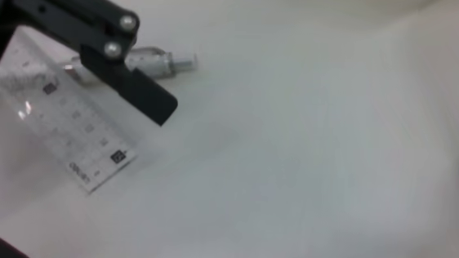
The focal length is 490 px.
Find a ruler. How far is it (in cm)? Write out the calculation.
Location: (82, 138)
Edges: (33, 132), (81, 89)
Size in pixels = sqrt((81 - 33)^2 + (132 - 89)^2) = 64 px
Physical size: about 2.8 cm
Depth = focal length * physical size / size in pixels = 490 * 2.8 / 64 = 21.4 cm
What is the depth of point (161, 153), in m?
0.230
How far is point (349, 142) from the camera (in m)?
0.231
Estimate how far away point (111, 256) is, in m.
0.213
